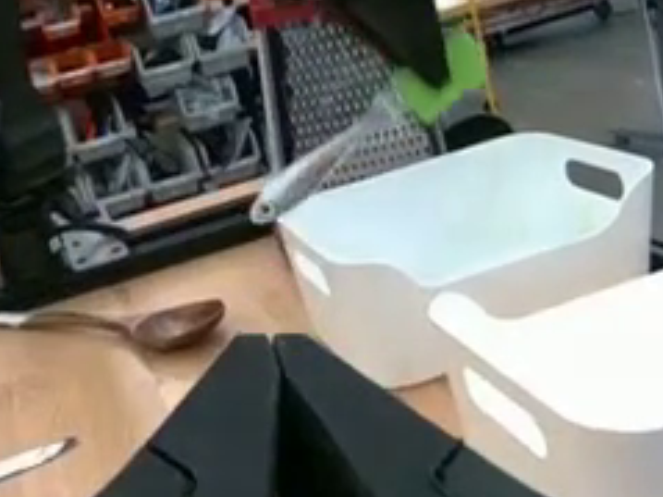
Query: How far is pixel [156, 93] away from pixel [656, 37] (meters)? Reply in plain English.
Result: roughly 1.87 m
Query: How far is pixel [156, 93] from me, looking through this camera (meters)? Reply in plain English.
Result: About 2.40 m.
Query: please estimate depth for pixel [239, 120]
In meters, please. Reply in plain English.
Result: It's roughly 2.47 m from the lens.
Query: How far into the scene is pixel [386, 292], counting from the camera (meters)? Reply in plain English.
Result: Looks like 0.49 m.
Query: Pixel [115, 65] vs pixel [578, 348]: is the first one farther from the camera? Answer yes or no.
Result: Yes
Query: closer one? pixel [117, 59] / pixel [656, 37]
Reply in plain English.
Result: Going with pixel [117, 59].
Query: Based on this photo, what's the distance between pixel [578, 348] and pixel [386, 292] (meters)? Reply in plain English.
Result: Roughly 0.10 m.
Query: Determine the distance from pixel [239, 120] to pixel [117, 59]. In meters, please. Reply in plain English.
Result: Somewhere around 0.37 m.
